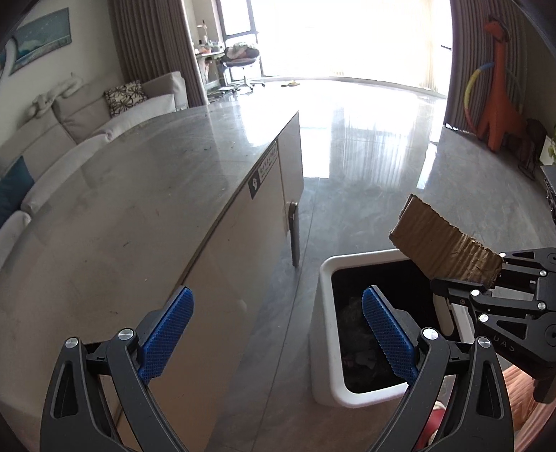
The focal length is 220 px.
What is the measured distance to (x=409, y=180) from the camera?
33.83 inches

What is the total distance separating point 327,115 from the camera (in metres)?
1.567

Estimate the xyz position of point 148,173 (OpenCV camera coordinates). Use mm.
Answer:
(-198, -81, 288)

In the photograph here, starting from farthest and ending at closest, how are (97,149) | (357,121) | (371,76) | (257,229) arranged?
(371,76) > (357,121) > (97,149) > (257,229)

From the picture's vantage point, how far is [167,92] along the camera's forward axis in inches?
57.18

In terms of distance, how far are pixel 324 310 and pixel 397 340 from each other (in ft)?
0.634

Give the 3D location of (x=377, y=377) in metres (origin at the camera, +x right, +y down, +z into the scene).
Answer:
(0.207, 0.313, 0.341)

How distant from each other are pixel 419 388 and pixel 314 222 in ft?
2.338

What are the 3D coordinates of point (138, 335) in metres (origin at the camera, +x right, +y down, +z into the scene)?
(-0.053, 0.042, 0.063)

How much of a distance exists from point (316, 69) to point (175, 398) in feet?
12.514

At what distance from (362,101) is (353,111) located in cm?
47.1

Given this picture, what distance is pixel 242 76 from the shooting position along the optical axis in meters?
3.064

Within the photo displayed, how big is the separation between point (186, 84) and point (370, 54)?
8.601 feet

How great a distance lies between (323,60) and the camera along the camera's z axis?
2.645 m

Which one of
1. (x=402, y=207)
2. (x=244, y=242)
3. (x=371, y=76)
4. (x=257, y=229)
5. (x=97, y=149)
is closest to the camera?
(x=244, y=242)

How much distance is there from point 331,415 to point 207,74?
12.836ft

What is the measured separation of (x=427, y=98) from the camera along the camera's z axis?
7.214ft

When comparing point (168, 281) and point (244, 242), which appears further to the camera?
point (244, 242)

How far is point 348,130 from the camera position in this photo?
131.2cm

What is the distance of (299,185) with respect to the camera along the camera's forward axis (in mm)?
474

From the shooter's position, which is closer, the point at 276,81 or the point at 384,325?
the point at 384,325

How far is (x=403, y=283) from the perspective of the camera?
324 mm

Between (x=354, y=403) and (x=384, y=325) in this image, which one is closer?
(x=384, y=325)
